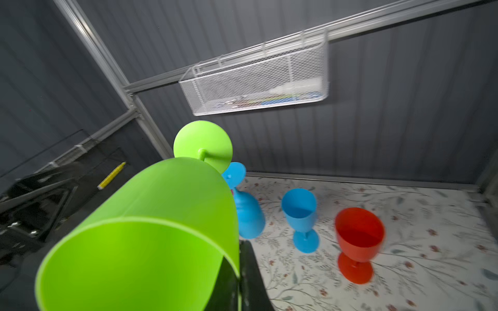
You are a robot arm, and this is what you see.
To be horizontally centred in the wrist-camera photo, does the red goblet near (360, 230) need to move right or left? left
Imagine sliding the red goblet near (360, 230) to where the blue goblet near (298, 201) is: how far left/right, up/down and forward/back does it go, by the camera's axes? left: 0.108 meters, up: 0.037 meters, forward: 0.087 meters
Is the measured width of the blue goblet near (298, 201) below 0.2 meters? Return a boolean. true
